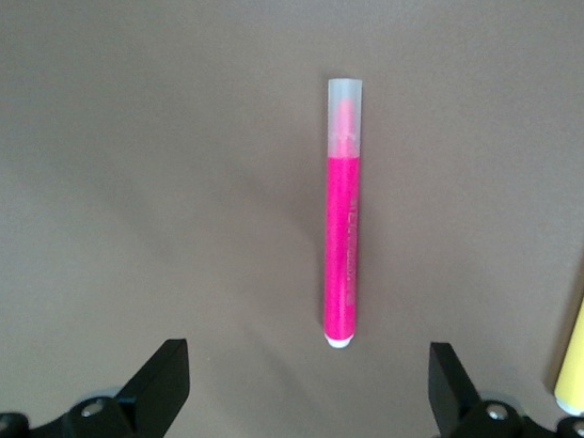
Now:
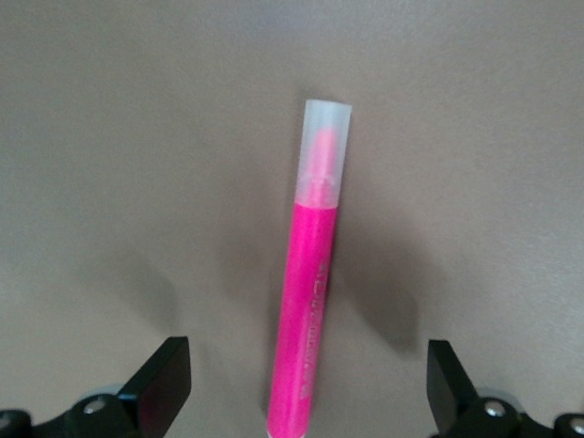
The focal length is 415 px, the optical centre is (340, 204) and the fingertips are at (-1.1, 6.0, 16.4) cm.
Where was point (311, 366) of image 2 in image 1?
[353, 279]
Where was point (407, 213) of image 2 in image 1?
[412, 155]
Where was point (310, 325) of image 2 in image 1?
[348, 247]
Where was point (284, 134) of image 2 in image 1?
[314, 107]
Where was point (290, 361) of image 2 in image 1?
[336, 274]
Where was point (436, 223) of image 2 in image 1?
[436, 162]
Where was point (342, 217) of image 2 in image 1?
[364, 164]
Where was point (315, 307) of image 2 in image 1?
[351, 233]
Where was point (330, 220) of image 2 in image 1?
[355, 166]
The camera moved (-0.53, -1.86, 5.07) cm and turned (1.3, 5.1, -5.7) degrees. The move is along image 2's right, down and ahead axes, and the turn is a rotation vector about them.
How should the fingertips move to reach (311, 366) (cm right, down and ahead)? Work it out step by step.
Match in image 1: (353, 279)
Lens distortion: small
With the camera's turn undone = (353, 279) rotated by (-1.3, -5.1, 5.7) degrees = (308, 288)
Parallax in y = 288 - 366 = -78 px
Pixels from centre = 288 - 204 = 84 px
Depth = (focal length · move down - pixels from centre · move ahead) / parallax = (415 · (-1.86) - 84 · 5.07) / (-78) = (-771.9 - 425.88) / (-78) = -1197.78 / (-78) = 15.4 cm
Right of the camera = (x - centre x) · depth / focal length = (311 - 340) · 15.4 / 415 = -1.1 cm
Down from the camera = (y - centre y) · depth / focal length = (366 - 204) · 15.4 / 415 = 6.0 cm
Offset = (right, down, depth) - fingertips = (-1.1, 6.0, 15.4) - (-1.1, 6.0, 16.4) = (0.0, 0.0, -1.0) cm
If I closed now, would that point be between the fingertips? yes
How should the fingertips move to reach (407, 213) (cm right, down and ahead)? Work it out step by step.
Match in image 1: (412, 155)
Lens distortion: small
With the camera's turn undone = (412, 155) rotated by (-1.3, -5.1, 5.7) degrees = (378, 170)
Parallax in y = 170 - 213 = -43 px
Pixels from centre = 170 - 204 = -34 px
Depth = (focal length · move down - pixels from centre · move ahead) / parallax = (415 · (-1.86) - (-34) · 5.07) / (-43) = (-771.9 - (-172.38)) / (-43) = -599.52 / (-43) = 13.9 cm
Right of the camera = (x - centre x) · depth / focal length = (407 - 340) · 13.9 / 415 = 2.2 cm
Down from the camera = (y - centre y) · depth / focal length = (213 - 204) · 13.9 / 415 = 0.3 cm
Offset = (right, down, depth) - fingertips = (2.2, 0.3, 13.9) - (-1.1, 6.0, 16.4) = (3.3, -5.7, -2.5) cm
If I closed now, would that point be between the fingertips? no
